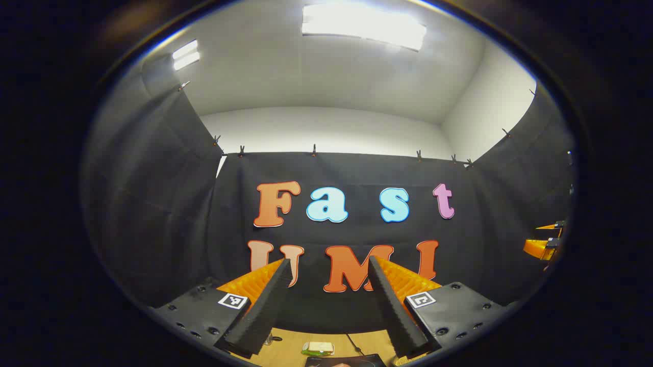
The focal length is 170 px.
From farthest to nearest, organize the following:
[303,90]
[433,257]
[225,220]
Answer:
1. [303,90]
2. [225,220]
3. [433,257]

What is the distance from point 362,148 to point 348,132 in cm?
30.5

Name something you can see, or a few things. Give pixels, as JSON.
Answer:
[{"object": "small green-rimmed dish", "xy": [317, 349]}, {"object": "dark flat slab", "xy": [347, 360]}]

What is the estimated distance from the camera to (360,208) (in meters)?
0.829

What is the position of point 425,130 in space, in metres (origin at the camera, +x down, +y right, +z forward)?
(-0.887, 1.445, 1.921)

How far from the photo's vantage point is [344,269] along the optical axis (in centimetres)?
70.6

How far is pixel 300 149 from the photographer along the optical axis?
1.737m

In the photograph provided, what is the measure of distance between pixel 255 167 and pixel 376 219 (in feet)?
2.631

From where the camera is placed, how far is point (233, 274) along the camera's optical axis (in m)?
0.680

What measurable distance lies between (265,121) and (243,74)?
86.5cm

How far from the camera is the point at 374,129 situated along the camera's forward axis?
74.20 inches

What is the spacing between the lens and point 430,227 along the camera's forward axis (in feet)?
2.312

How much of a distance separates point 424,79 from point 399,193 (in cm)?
194.7

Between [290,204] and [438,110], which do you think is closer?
[290,204]

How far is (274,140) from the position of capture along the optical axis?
71.15 inches

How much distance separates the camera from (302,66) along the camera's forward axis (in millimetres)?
1452

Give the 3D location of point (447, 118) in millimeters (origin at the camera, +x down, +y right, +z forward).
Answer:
(-1178, 1909, 1816)

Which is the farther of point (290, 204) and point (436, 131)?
point (436, 131)
